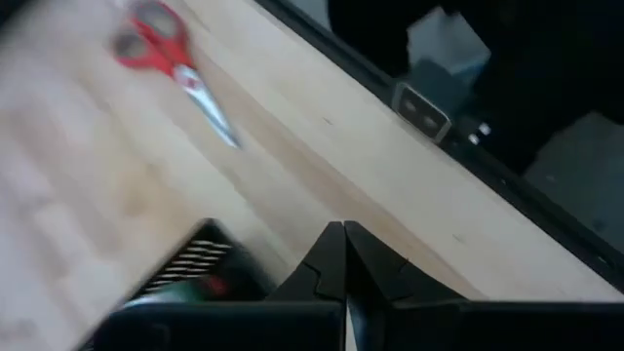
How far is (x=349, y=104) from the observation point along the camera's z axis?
0.883 feet

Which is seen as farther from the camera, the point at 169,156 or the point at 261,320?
the point at 169,156

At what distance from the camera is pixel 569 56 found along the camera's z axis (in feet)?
0.808

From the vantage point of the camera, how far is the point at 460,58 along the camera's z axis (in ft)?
0.854

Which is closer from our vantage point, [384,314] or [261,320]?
[261,320]

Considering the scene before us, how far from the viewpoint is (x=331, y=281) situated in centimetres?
6.5

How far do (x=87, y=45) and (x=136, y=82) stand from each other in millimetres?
84

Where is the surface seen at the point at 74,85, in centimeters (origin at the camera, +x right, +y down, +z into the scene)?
(-25.4, -9.8, 32.9)

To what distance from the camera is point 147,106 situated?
1.008 ft

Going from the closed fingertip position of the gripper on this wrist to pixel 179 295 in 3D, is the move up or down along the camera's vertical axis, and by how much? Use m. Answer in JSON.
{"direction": "down", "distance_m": 0.045}

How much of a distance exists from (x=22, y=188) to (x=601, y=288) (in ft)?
1.659

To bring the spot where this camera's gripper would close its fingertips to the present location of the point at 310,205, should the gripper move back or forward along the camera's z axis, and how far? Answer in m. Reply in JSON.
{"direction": "forward", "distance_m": 0.150}

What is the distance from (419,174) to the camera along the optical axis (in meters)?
0.248

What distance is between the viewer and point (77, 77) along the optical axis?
1.085ft

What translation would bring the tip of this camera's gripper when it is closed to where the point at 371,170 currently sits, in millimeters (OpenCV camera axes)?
(36, -26, 146)

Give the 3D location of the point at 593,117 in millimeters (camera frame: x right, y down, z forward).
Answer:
(209, -46, 234)

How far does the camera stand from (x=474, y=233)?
233 mm

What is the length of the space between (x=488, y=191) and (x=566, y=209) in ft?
0.174

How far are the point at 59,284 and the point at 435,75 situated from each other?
36.5 centimetres

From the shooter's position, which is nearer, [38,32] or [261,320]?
[261,320]

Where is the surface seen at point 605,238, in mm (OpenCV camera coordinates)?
(202, 42, 217)

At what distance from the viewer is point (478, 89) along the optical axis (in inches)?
9.98

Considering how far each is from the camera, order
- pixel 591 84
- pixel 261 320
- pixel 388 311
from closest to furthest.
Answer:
pixel 261 320 < pixel 388 311 < pixel 591 84

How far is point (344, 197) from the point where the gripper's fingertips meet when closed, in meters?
0.147

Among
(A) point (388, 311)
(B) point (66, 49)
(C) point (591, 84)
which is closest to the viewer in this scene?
(A) point (388, 311)

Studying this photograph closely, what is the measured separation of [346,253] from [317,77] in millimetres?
226

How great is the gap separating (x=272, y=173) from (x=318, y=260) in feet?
0.660
